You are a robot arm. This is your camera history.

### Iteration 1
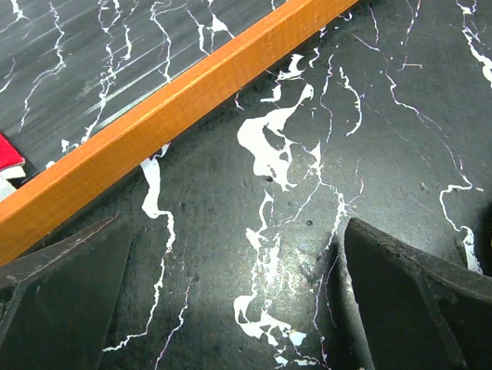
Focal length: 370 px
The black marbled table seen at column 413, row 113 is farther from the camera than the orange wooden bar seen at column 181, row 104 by 0.033 m.

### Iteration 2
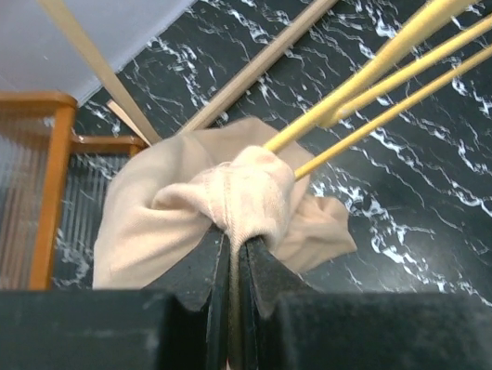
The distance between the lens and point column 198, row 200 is 0.127 m.
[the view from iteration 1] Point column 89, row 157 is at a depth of 0.136 m.

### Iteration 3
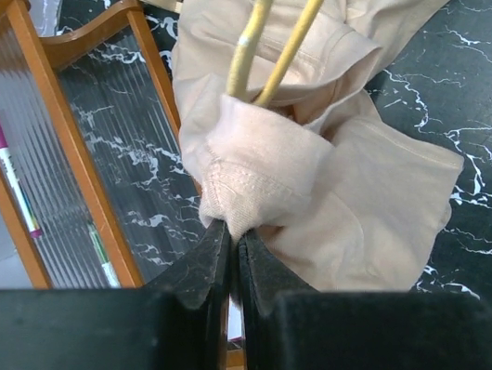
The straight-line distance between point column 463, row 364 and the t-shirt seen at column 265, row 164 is 0.110 m.
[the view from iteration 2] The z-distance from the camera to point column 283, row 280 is 0.084 m.
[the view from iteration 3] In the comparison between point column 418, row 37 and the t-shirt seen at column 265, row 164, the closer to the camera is the t-shirt seen at column 265, row 164.

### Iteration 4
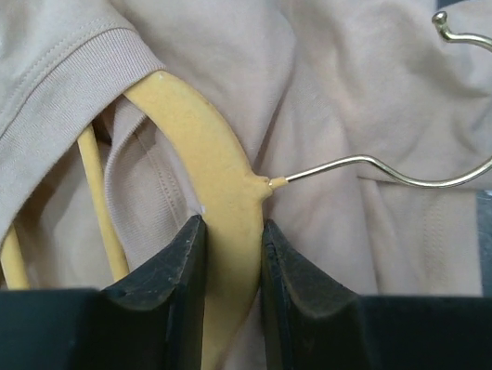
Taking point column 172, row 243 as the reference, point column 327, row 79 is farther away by 0.050 m.
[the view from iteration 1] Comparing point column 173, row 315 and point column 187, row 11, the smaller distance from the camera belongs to point column 173, row 315.
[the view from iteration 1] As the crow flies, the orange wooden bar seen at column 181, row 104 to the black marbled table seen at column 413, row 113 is 0.116 m.
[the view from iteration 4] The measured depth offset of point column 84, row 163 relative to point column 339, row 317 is 0.106 m.
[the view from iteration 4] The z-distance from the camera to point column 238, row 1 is 0.141 m.
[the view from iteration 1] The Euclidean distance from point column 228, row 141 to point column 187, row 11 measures 0.083 m.
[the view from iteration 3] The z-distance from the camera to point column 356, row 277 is 0.170 m.
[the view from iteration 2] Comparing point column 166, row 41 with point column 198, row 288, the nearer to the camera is point column 198, row 288.
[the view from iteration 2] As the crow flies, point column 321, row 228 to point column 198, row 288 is 0.425 m.
